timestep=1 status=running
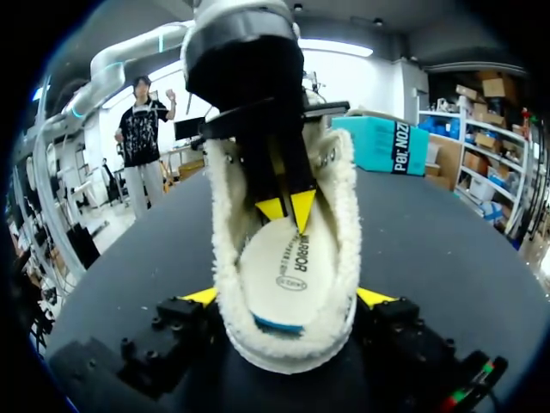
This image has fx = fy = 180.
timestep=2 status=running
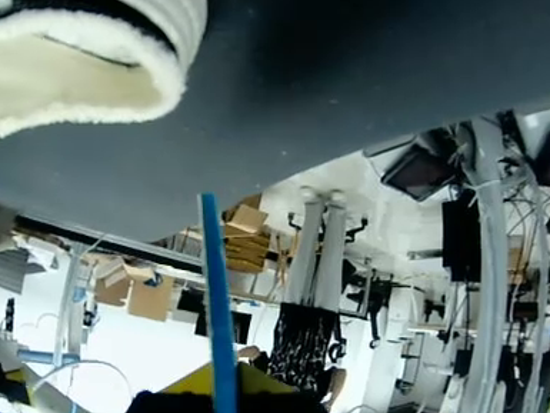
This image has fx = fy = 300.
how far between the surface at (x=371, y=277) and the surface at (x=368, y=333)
around 0.900 m
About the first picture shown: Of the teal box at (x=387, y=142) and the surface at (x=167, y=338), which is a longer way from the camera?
the teal box at (x=387, y=142)
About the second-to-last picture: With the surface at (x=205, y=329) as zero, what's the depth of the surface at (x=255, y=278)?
around 0.029 m
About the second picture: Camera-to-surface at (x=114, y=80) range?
around 0.123 m
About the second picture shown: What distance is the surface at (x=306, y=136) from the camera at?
around 0.203 m
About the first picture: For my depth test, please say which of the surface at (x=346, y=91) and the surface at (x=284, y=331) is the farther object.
the surface at (x=346, y=91)
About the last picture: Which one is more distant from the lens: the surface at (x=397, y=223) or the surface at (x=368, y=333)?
the surface at (x=368, y=333)
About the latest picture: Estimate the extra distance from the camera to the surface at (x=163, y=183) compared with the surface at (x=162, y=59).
around 0.228 m
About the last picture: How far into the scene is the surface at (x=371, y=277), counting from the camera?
around 3.694 m
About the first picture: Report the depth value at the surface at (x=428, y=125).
around 2.185 m
